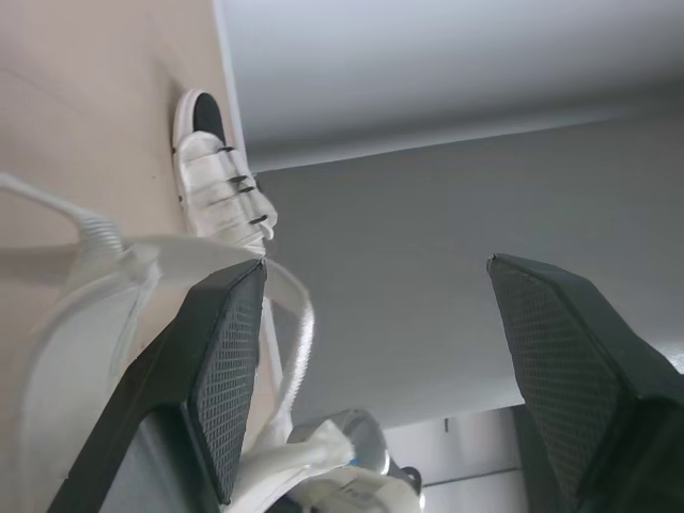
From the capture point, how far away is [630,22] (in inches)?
33.48

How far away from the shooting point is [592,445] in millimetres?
64

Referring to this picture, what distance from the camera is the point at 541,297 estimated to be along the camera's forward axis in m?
0.078

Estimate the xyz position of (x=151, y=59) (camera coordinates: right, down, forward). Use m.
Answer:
(-0.175, -0.173, 0.372)

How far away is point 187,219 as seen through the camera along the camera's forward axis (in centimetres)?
36.9

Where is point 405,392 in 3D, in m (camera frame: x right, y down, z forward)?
(0.120, 0.281, 0.827)

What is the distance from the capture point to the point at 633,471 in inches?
2.43

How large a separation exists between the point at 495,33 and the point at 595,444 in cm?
94.9

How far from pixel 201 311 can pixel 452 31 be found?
0.912 m

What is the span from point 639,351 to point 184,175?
34.8 centimetres

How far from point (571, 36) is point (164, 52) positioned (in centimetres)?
84.1

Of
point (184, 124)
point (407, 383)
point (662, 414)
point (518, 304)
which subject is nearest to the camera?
point (662, 414)

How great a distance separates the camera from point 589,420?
65mm

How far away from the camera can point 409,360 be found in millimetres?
841

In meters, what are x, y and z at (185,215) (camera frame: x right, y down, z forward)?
(-0.143, -0.033, 0.372)

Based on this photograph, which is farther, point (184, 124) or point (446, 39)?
point (446, 39)

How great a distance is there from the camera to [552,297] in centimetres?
7.4

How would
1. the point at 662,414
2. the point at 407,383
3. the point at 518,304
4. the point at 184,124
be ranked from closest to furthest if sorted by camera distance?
the point at 662,414, the point at 518,304, the point at 184,124, the point at 407,383

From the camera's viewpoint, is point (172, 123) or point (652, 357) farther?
point (172, 123)

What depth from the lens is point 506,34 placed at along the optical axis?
84.7 centimetres

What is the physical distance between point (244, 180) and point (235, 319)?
0.991 ft
